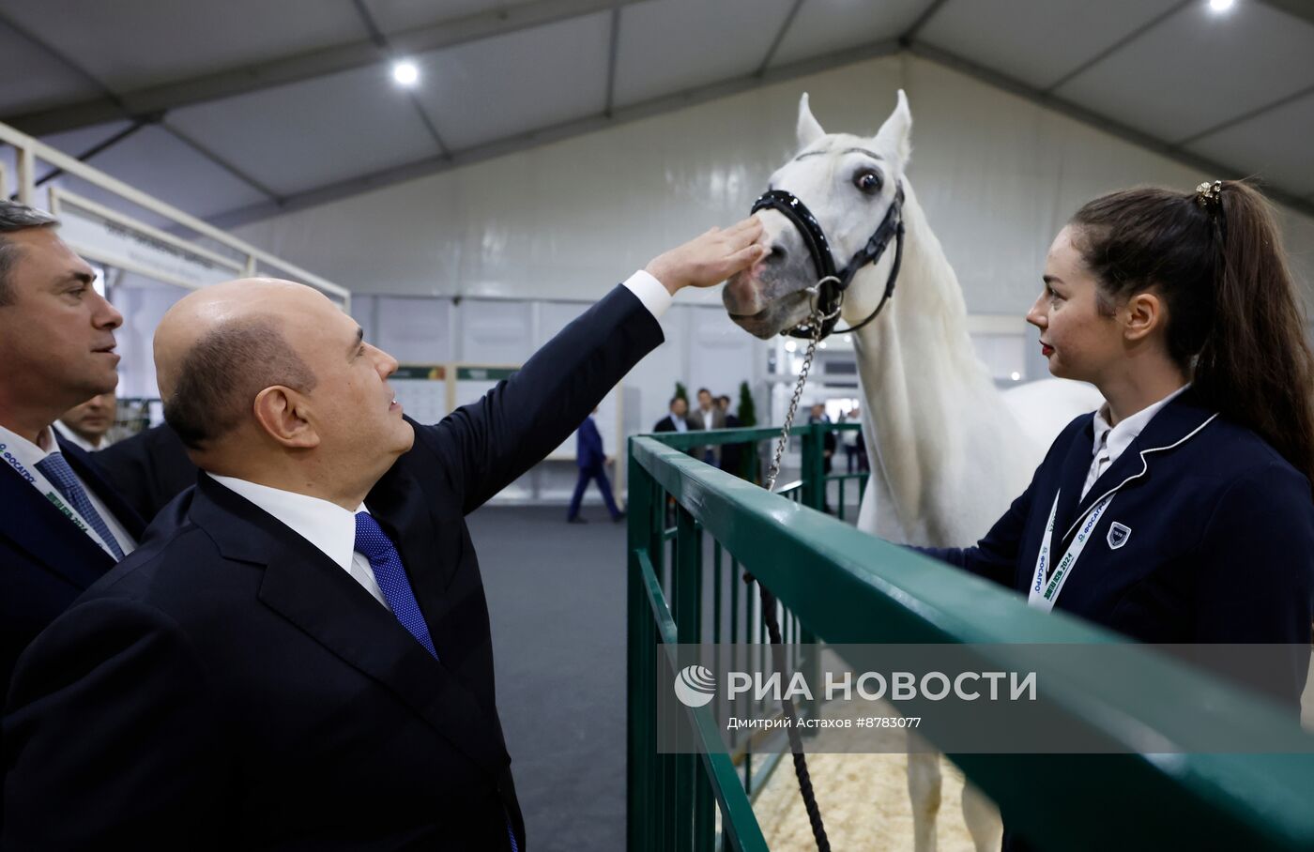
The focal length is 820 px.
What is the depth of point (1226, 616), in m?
0.89
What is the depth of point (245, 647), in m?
0.87
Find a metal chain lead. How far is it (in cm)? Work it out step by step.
Pixel: (795, 398)
Edges: (769, 490), (820, 310)
Size in pixels = √((820 − 769)² + (490 − 310)²) = 187 px
Actual size ≈ 32.7 cm
Distance from the camera = focal length × actual size / size in pixels = 820 × 32.7 / 187 = 143.4 cm
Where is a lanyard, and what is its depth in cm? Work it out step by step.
Pixel: (1068, 559)
Edges: (1031, 605), (1114, 493)
Size in pixels = √((1114 − 1031)² + (605 − 493)²) = 139 px
Actual size ≈ 17.6 cm
Distance from the camera = focal length × actual size / size in pixels = 820 × 17.6 / 139 = 103.8 cm
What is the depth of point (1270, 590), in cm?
88.4
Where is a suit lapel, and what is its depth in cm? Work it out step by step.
Pixel: (345, 621)
Edges: (199, 490), (509, 760)
Size in pixels = √((509 − 199)² + (760 − 490)²) = 411 px
Actual size ≈ 46.9 cm
Distance from the camera = focal length × actual size / size in pixels = 820 × 46.9 / 411 = 93.6 cm
